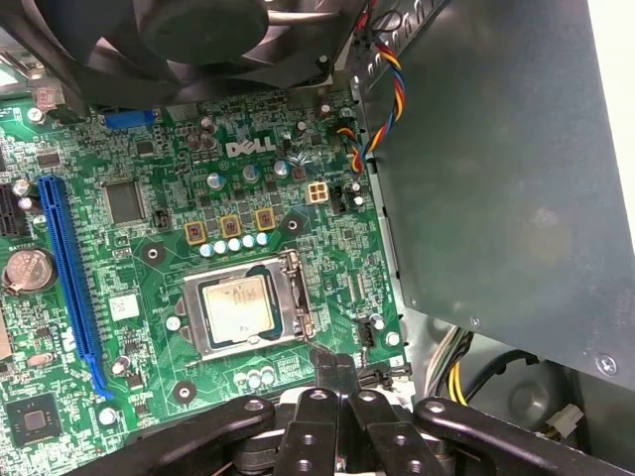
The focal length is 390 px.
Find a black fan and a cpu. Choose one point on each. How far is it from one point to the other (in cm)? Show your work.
Black fan: at (198, 40), depth ≈ 11.7 cm
Cpu: at (238, 307), depth ≈ 20.8 cm
Difference in the image plane ≈ 9.5 cm
Depth difference = 20.8 − 11.7 = 9.1 cm
Straight-line distance = √(difference in the image plane² + depth difference²) = √(9.5² + 9.1²) = 13.2 cm
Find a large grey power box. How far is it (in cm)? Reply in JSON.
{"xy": [495, 170], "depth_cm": 13.4}
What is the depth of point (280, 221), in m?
0.218
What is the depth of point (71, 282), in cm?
19.1
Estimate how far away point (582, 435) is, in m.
0.249
